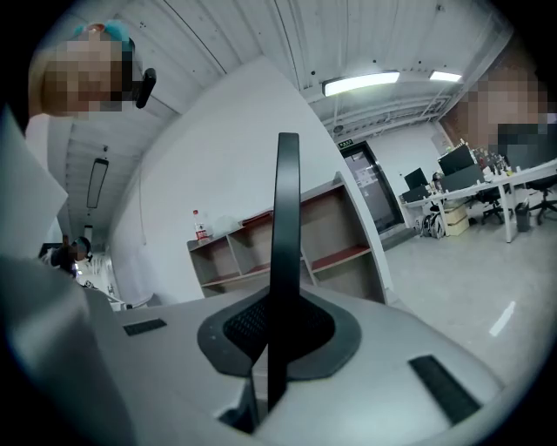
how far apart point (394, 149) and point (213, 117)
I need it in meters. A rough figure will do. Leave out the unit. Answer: 4.34
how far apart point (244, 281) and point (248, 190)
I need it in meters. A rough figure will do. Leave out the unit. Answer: 0.54
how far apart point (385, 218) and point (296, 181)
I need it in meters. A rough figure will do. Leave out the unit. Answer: 3.92
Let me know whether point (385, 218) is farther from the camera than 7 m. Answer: no
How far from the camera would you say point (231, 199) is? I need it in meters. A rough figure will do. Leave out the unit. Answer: 0.76
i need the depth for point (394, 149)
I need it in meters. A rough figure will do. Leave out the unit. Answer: 2.74
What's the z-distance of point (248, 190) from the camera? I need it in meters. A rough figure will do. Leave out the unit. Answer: 0.73
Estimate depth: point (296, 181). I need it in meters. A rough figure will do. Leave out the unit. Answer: 0.09
